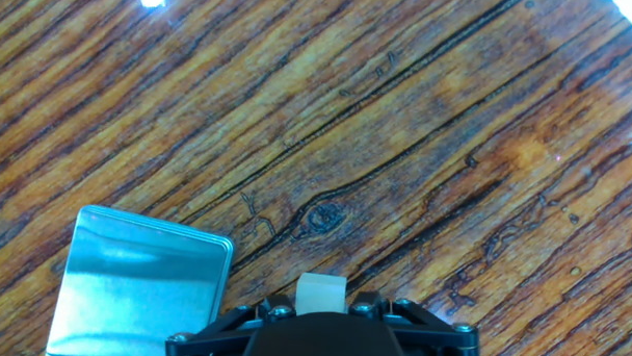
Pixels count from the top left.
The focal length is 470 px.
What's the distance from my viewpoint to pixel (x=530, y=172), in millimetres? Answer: 297 mm
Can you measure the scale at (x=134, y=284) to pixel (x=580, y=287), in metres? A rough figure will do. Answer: 0.28 m
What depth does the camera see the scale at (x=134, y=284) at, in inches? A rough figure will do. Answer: 12 in
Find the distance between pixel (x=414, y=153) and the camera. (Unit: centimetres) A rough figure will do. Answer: 30 cm
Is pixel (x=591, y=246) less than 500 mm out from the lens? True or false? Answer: true
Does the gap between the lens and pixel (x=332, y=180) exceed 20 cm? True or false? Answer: true
